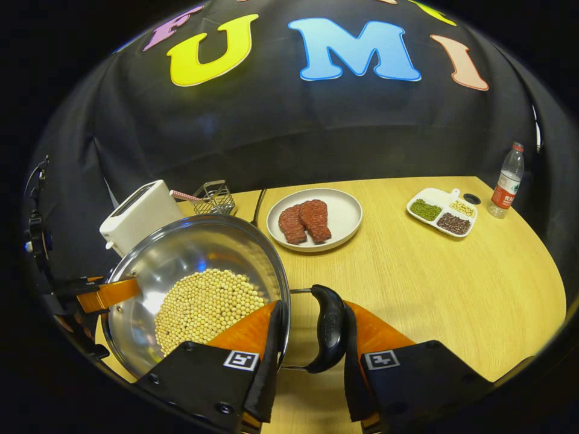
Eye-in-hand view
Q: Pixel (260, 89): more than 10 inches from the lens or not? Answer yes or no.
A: yes
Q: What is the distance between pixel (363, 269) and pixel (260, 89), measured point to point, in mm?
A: Straight line: 545 millimeters.
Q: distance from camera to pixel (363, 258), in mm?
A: Maybe 308 millimeters.
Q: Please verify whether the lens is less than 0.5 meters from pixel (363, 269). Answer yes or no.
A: yes
